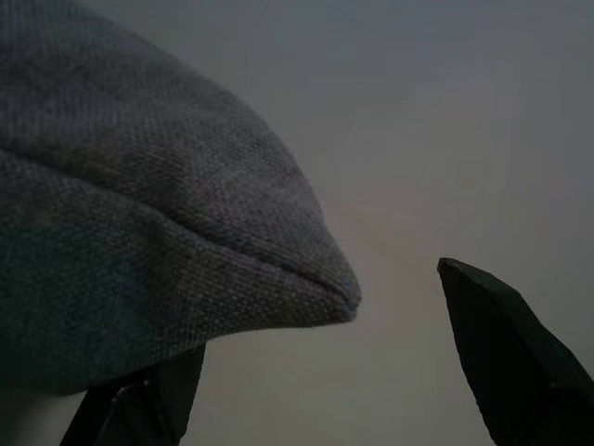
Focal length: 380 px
- Does point (192, 249) lie beyond 100 millimetres of the camera? Yes or no?
- no
- Say the depth of point (19, 328).
- 66 millimetres
- Where along the depth axis is point (28, 314), counting from the camera?
- 65 millimetres
- Depth-wise, point (532, 380) or point (471, 366): which comes first?
- point (532, 380)
